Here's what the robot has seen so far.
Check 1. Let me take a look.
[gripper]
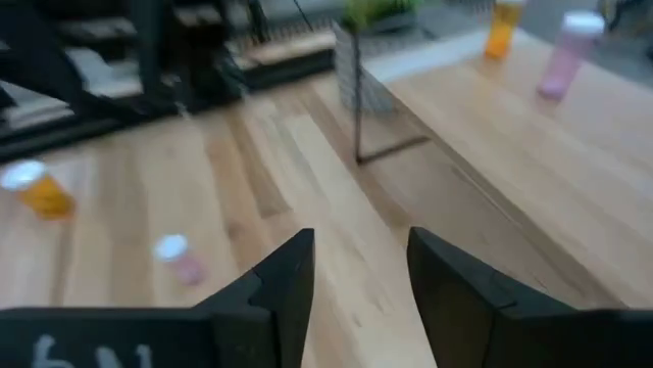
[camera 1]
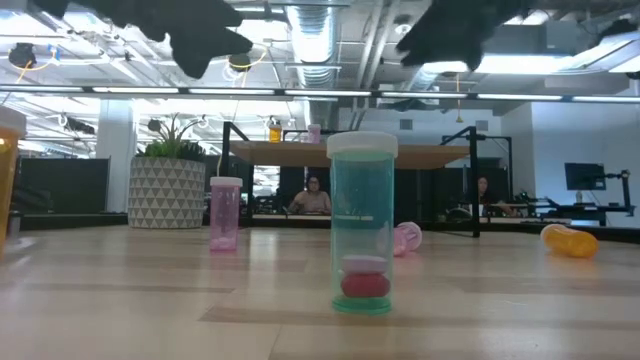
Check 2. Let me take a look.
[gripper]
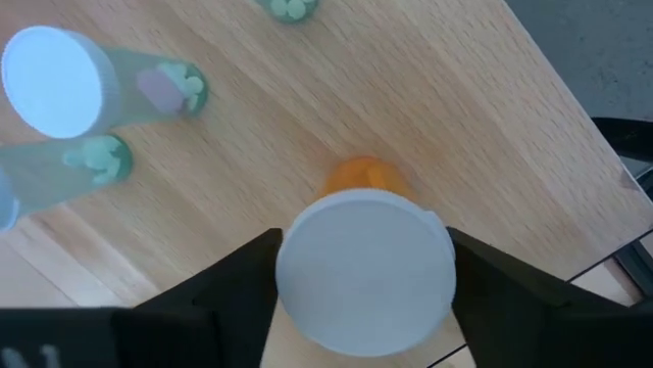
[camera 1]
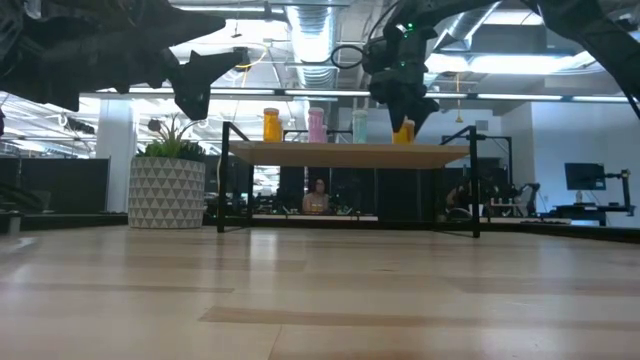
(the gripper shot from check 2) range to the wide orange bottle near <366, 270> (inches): 3
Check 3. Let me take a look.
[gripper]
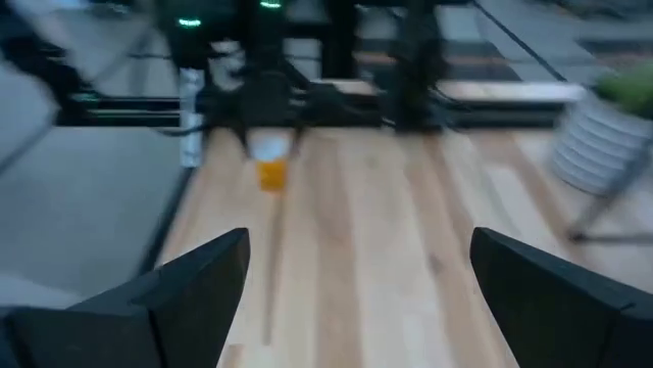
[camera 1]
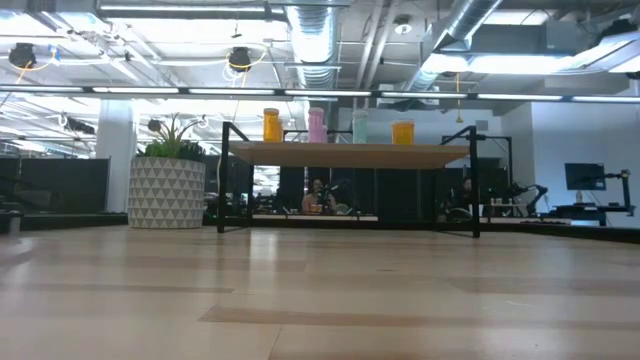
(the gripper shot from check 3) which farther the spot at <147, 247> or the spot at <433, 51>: spot at <433, 51>
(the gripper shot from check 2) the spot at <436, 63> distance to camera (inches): 5
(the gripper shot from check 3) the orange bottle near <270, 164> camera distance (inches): 18
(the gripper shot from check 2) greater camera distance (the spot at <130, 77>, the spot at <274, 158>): spot at <274, 158>
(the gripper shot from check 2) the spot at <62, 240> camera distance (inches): 13
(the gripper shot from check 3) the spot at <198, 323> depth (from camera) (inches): 3
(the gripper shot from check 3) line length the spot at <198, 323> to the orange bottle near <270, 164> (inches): 15
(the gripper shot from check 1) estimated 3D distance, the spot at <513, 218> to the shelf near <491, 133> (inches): 3
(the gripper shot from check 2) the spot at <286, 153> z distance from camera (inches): 6
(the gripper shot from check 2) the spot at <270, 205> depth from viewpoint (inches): 6
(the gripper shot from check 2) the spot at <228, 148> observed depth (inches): 6
